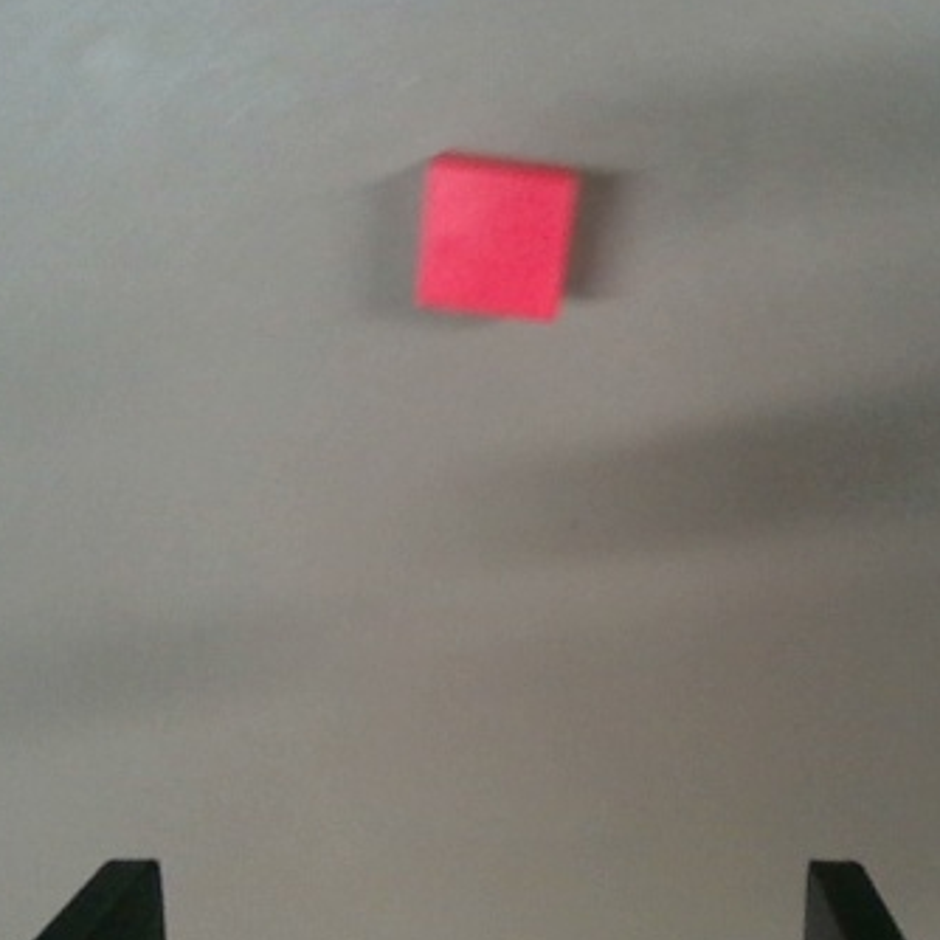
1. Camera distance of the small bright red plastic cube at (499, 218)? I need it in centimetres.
27cm
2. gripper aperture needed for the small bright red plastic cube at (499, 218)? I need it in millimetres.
37mm
